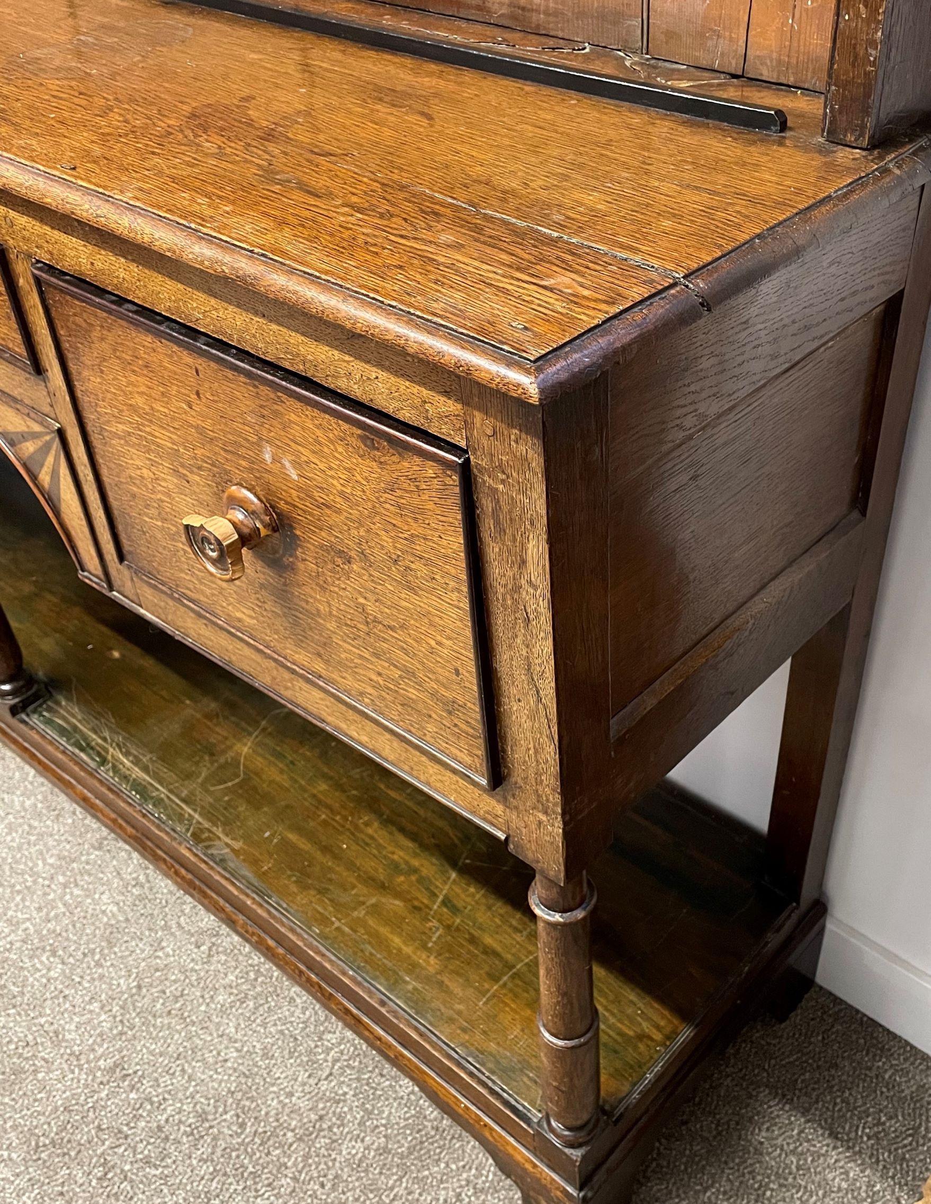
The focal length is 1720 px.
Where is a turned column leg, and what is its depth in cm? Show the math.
Location: (566, 1009)
Opposite edges: (561, 886), (573, 1144)
Size in pixels = sqrt((573 - 561)**2 + (1144 - 886)**2) = 258 px
Physical size ~ 26.0 cm
Depth = focal length * physical size / size in pixels = 1720 * 26.0 / 258 = 173.3 cm
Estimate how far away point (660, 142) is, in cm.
154.9
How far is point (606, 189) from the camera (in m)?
1.463
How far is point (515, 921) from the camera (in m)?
2.187
